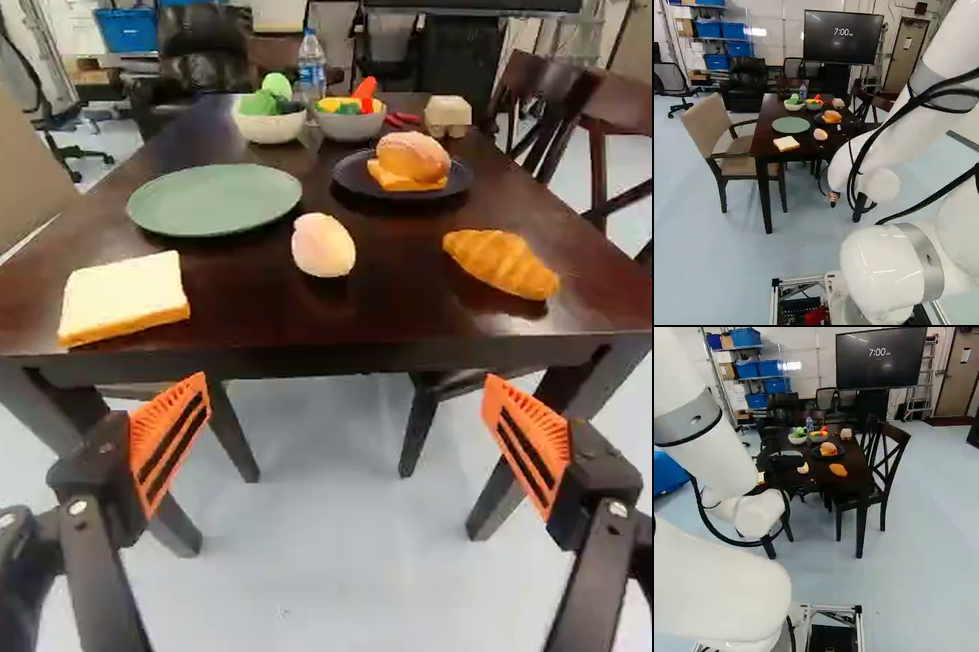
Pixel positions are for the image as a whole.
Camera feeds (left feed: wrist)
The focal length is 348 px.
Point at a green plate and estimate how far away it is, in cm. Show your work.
Location: (212, 200)
Endpoints: (126, 205), (300, 197)
Size in pixels = √((300 − 126)² + (205 − 197)²) = 174 px
Actual size ≈ 24.8 cm
Depth = focal length × actual size ÷ size in pixels = 348 × 24.8 ÷ 174 = 49.6 cm
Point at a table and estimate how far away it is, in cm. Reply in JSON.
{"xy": [399, 306], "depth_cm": 36.3}
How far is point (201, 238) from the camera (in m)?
0.467
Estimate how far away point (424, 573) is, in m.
0.769
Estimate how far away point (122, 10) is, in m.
2.753
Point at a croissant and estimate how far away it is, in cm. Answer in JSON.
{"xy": [503, 264], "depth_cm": 36.8}
